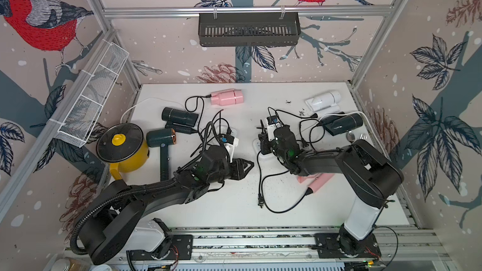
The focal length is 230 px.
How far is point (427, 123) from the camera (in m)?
0.769
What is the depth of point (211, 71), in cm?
122.1
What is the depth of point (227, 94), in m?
1.106
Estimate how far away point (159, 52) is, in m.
1.123
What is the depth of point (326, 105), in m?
1.096
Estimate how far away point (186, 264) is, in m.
0.716
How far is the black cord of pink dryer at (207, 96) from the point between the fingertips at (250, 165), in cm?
45.7
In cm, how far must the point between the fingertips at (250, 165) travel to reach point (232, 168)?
10.6
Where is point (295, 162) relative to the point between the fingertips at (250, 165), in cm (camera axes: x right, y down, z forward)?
13.3, -4.2, -11.7
